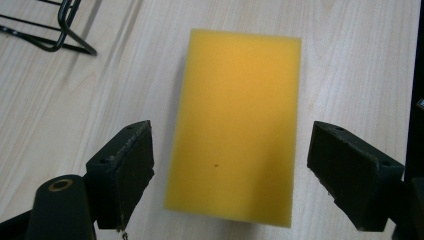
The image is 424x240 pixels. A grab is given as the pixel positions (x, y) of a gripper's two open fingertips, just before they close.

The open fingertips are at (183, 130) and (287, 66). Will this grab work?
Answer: No

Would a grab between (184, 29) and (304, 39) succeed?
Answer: No

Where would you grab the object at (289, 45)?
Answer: [[170, 117], [299, 132]]

